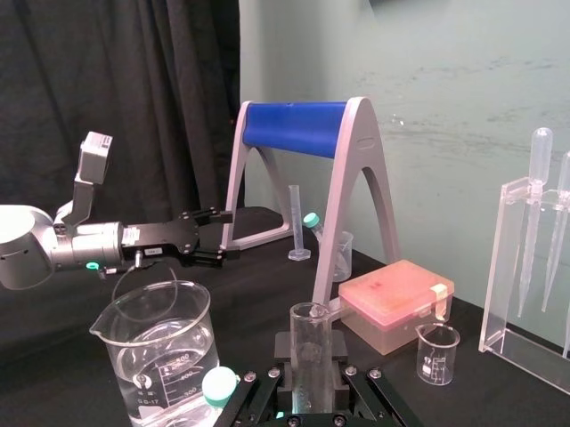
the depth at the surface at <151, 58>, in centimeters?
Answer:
~101.2 centimeters
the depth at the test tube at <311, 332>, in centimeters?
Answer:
~14.7 centimeters
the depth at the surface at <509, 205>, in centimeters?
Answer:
~32.9 centimeters
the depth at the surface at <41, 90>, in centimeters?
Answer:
~104.4 centimeters
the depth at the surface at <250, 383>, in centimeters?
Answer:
~14.3 centimeters
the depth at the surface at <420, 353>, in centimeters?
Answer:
~35.1 centimeters
